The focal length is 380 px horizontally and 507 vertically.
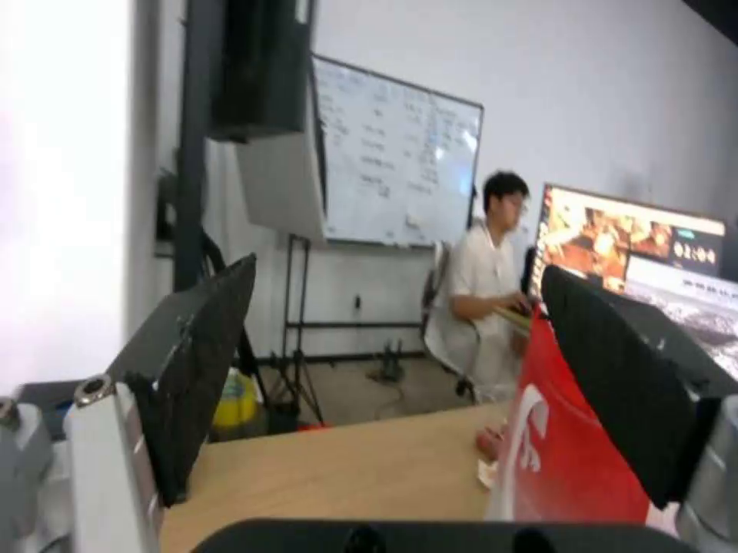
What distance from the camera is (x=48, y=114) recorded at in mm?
477

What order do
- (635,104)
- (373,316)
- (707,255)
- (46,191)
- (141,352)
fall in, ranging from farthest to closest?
(635,104) → (373,316) → (707,255) → (46,191) → (141,352)

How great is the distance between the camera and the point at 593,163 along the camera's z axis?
4.186 m

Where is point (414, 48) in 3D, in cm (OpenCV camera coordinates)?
(38.0, -141.9, 309.2)

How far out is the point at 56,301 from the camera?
1.682 feet

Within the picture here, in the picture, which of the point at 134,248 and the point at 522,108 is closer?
the point at 134,248

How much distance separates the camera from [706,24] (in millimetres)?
4562

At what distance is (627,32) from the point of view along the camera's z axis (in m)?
4.069

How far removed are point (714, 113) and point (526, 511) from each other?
21.496 feet

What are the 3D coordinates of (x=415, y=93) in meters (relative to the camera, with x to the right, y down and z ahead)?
(0.387, -1.145, 3.100)

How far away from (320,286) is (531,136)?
238.4 centimetres

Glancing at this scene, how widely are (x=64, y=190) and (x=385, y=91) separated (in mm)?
2735

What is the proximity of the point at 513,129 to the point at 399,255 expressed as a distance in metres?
1.457

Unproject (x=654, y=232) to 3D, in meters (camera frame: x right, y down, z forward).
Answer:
(1.050, -0.127, 1.371)

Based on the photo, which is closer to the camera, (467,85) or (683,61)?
(467,85)

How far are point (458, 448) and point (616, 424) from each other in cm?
70.5

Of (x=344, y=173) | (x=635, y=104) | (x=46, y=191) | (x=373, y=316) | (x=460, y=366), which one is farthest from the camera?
(x=635, y=104)

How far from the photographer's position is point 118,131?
0.512 metres

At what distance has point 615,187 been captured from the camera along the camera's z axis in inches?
172.43

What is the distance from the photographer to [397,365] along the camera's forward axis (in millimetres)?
3342

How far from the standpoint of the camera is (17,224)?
1.581 ft

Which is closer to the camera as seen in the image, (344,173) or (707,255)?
(707,255)
